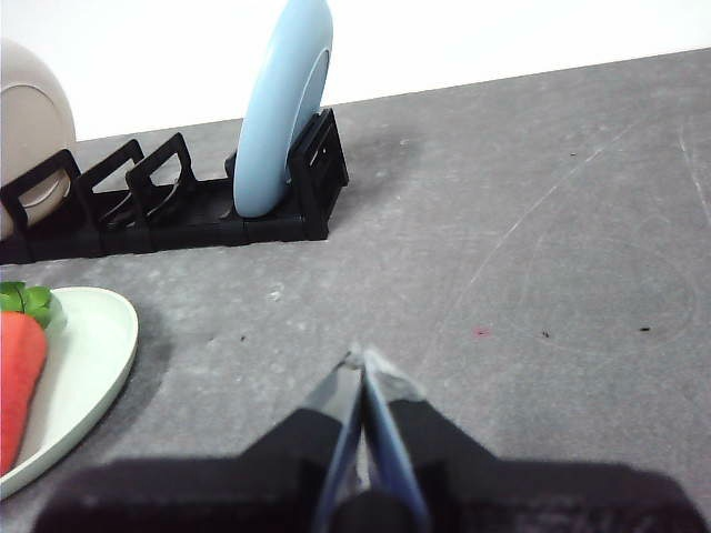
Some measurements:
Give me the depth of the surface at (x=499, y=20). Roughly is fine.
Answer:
around 66 centimetres
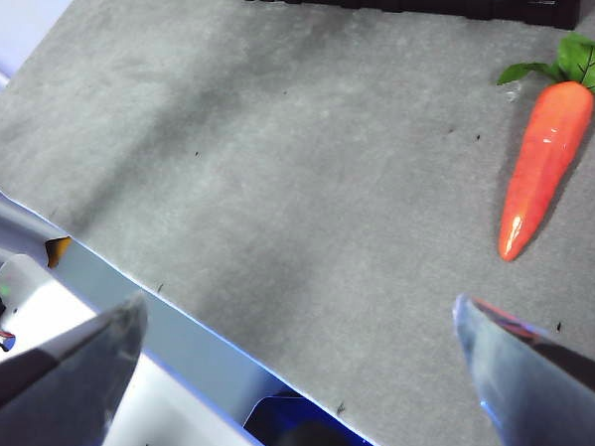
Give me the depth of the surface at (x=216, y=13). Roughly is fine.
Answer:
around 61 centimetres
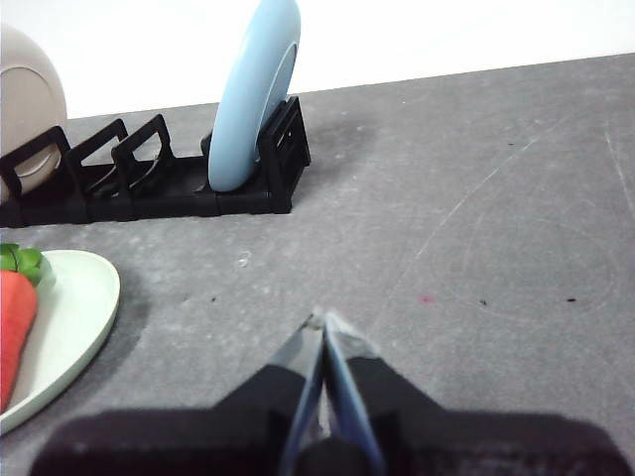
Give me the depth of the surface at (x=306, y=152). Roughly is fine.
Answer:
around 51 centimetres
